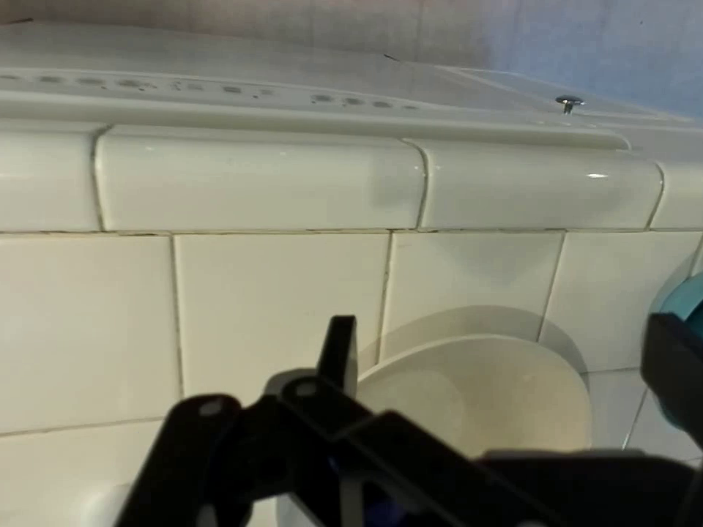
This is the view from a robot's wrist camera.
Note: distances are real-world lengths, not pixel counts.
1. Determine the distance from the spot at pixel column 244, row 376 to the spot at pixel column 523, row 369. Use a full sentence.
The distance of the spot at pixel column 244, row 376 from the spot at pixel column 523, row 369 is about 17.3 cm.
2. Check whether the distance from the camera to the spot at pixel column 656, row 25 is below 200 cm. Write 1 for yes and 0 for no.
1
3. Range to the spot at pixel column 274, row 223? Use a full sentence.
The camera depth at the spot at pixel column 274, row 223 is 27.8 cm.
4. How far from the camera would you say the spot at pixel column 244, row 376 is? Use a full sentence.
The distance from the camera to the spot at pixel column 244, row 376 is 31.4 cm.
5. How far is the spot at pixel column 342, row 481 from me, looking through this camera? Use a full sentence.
The range from the camera to the spot at pixel column 342, row 481 is 9.7 cm.
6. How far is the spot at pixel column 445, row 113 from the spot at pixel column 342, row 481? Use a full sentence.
The 3D distance between the spot at pixel column 445, row 113 and the spot at pixel column 342, row 481 comes to 31.5 cm.
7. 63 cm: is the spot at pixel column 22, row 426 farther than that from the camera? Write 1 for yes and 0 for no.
0
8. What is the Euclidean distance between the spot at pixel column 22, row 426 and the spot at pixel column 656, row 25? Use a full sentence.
From the spot at pixel column 22, row 426 to the spot at pixel column 656, row 25 it is 101.9 cm.
